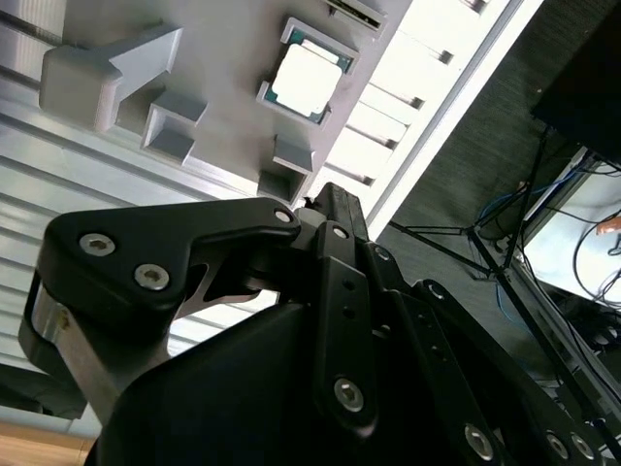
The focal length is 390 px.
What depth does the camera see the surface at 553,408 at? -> 89 millimetres.
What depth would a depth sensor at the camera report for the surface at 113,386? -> 63 millimetres.
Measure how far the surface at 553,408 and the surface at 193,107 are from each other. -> 286 millimetres.
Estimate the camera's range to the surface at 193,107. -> 294 millimetres.
